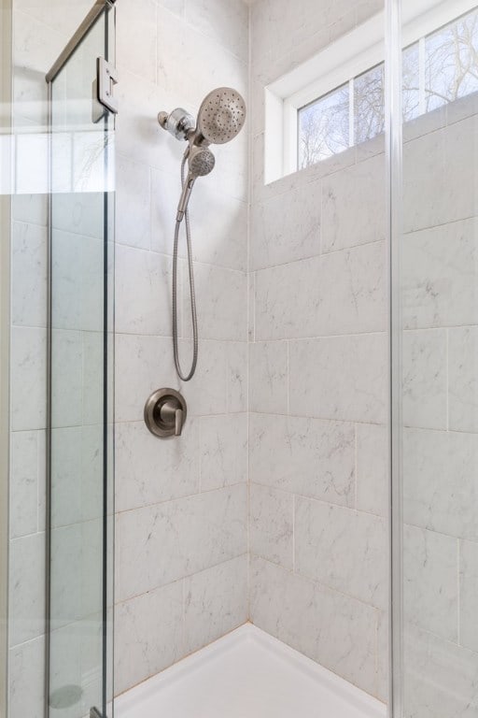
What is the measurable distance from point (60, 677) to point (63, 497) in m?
0.36

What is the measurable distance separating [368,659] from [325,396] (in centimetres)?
73

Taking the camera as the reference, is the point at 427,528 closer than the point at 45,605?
Yes

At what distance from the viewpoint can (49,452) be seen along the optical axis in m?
0.96

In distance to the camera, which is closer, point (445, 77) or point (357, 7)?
point (445, 77)

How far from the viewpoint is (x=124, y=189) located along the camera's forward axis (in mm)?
1260

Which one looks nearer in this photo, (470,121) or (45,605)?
(470,121)

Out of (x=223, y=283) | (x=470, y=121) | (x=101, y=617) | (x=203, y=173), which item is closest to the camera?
(x=470, y=121)

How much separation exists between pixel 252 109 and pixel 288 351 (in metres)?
0.91

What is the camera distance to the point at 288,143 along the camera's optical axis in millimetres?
1638

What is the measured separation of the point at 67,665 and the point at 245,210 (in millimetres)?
1414

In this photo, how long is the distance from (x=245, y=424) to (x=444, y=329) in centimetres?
107

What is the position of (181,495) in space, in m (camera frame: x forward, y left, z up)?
(1.38, 0.18, -0.43)

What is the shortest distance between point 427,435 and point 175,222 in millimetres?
996

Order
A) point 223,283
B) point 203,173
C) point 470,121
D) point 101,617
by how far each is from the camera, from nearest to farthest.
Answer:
1. point 470,121
2. point 101,617
3. point 203,173
4. point 223,283

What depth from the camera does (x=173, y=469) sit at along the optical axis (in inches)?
53.6

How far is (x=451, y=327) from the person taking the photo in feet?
1.93

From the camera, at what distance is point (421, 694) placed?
0.60 m

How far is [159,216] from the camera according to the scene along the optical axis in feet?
4.42

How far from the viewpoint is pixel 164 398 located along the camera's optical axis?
1.33 meters

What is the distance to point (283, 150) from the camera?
1.64 m

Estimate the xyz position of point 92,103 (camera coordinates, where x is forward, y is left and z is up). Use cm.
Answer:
(89, 29, 51)

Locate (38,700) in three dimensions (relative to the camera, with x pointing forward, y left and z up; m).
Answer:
(0.91, 0.41, -0.70)
